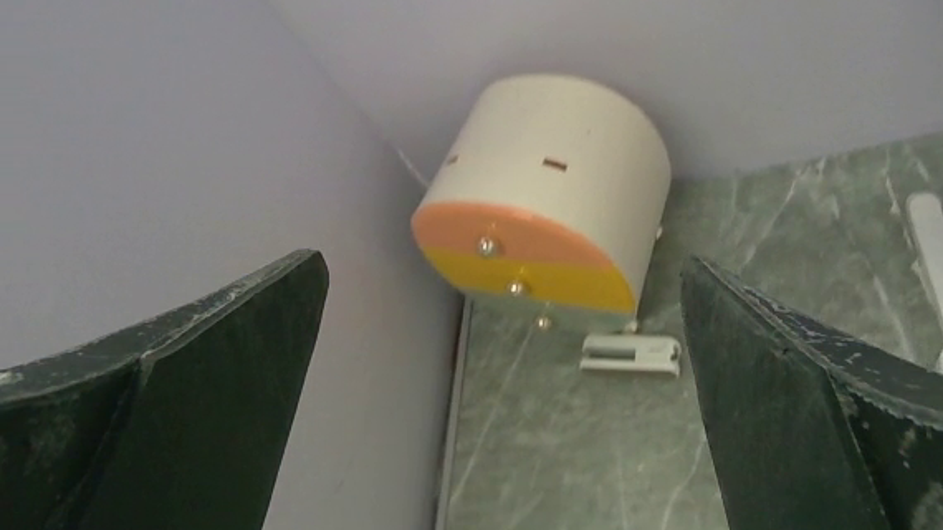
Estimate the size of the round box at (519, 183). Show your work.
Actual size ≈ 22.7 cm
Edges: (443, 164), (659, 220)
Size in the image = √((659 - 443)² + (220 - 164)²) = 223 px
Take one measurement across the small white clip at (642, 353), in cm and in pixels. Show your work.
Actual size ≈ 10.2 cm
Edges: (583, 350), (679, 356)
Size in the image = √((679 - 583)² + (356 - 350)²) = 96 px
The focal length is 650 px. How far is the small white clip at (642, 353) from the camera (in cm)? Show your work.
Distance = focal length × actual size / size in the image = 650 × 10.2 / 96 = 69.1 cm
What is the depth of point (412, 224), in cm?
64.7
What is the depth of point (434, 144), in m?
0.801
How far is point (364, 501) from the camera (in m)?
0.613
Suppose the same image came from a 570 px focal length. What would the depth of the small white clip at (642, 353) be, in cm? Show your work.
Distance = focal length × actual size / size in the image = 570 × 10.2 / 96 = 60.6 cm
